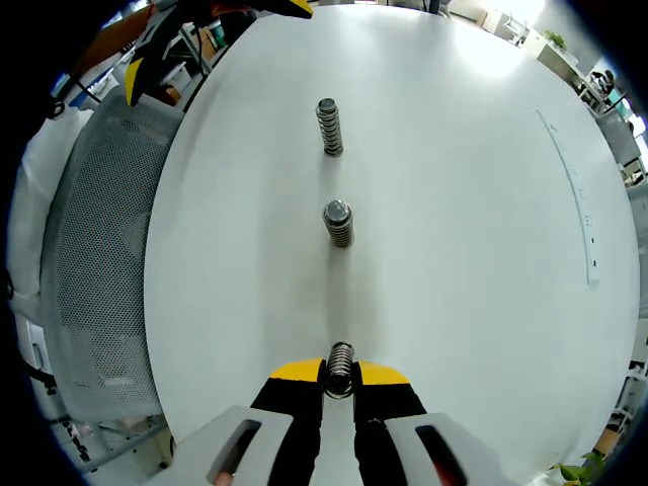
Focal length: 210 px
Query: Does the gap between the lens and the spring at (341, 368) exceed 9 inches?
Result: No
Query: Next, the distance between the point at (309, 342) and the spring at (341, 368).
Result: 2.2 inches
Query: From the camera's point of view, how much farther is the point at (395, 85) than the point at (328, 408)?
Result: 1.5 inches
Query: How far into the scene is the point at (172, 352), counting from the camera?
Result: 6.2 inches
Query: Quick check: how far is the point at (189, 221) from the point at (289, 93)?
Result: 6.9 inches
Query: What depth would a depth sensor at the camera report for the point at (309, 342)?
Result: 5.9 inches
Query: please estimate depth for the point at (189, 221)
Result: 6.8 inches
Query: Tell me the distance from the camera to the point at (308, 203).
Result: 6.5 inches
